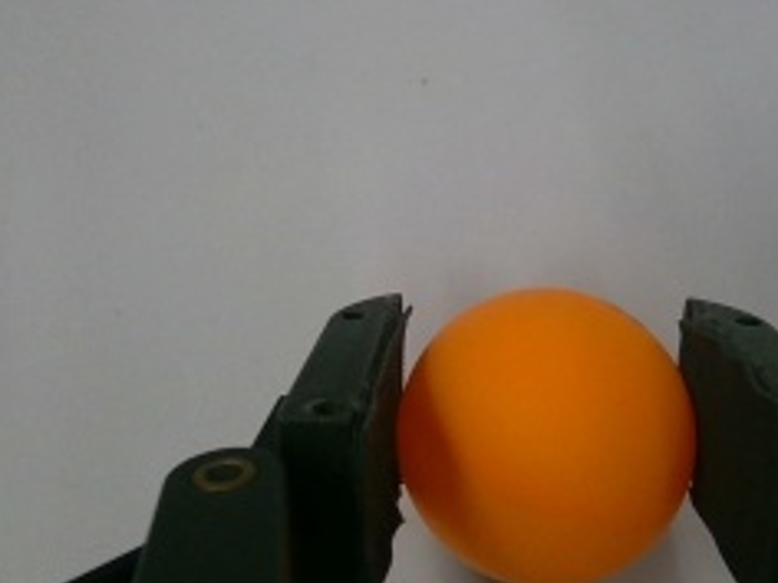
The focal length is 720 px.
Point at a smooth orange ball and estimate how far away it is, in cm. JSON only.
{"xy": [545, 413], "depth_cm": 7.1}
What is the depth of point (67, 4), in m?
0.156
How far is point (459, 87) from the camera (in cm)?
14.4
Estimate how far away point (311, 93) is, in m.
0.145
